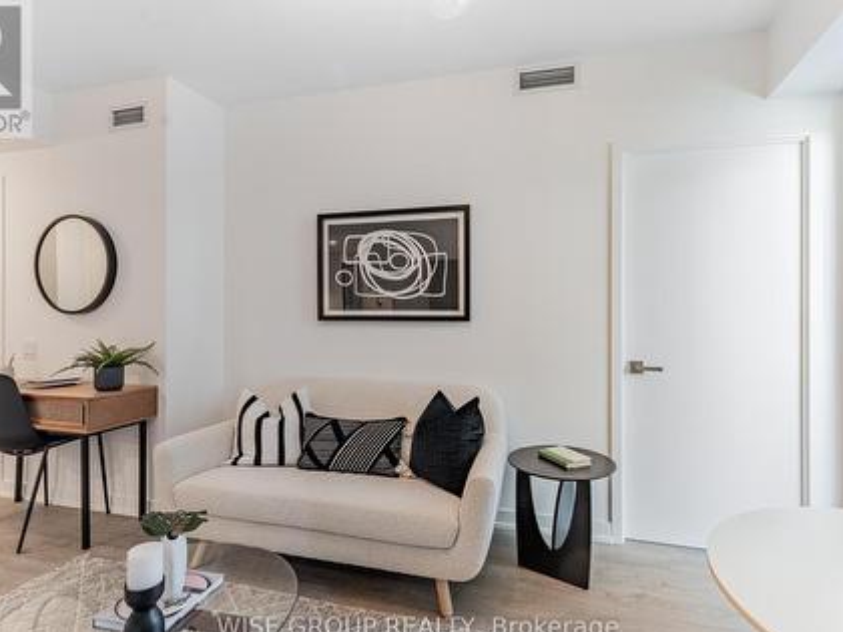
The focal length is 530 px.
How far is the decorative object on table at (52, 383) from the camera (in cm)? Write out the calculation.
Endpoints: (22, 385), (82, 379)
Real size ≈ 36.7 cm
Size in the image = √((82 - 22)² + (385 - 379)²) = 60 px
Distance = focal length × real size / size in the image = 530 × 36.7 / 60 = 324.2 cm
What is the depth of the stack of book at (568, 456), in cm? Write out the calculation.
Endpoints: (542, 448), (588, 467)
Real size ≈ 23.6 cm
Size in the image = √((588 - 542)² + (467 - 448)²) = 50 px
Distance = focal length × real size / size in the image = 530 × 23.6 / 50 = 250.2 cm
